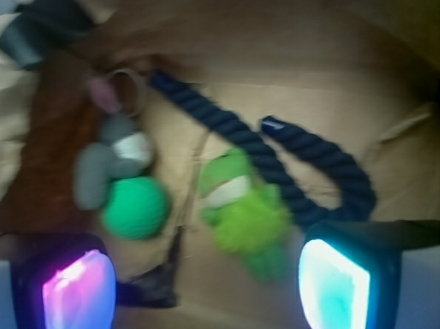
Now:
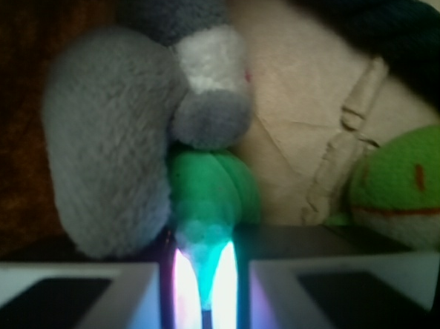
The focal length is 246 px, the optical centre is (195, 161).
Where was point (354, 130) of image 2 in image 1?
[194, 156]
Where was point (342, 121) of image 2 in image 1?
[192, 153]
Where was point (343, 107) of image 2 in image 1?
[192, 147]
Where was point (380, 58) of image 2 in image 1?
[204, 125]
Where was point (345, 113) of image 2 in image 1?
[192, 150]
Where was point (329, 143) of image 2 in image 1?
[187, 163]
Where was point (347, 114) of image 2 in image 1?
[193, 150]
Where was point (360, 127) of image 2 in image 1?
[200, 155]
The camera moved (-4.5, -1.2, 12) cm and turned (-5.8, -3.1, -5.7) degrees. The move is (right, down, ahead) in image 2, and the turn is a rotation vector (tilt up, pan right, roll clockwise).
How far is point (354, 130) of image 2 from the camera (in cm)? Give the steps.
In image 1: (194, 156)
Lens distortion: too large to triangulate
Depth ≈ 8.9 cm
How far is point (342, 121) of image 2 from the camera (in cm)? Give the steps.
In image 1: (192, 153)
Lens distortion: too large to triangulate
Depth ≈ 9.0 cm
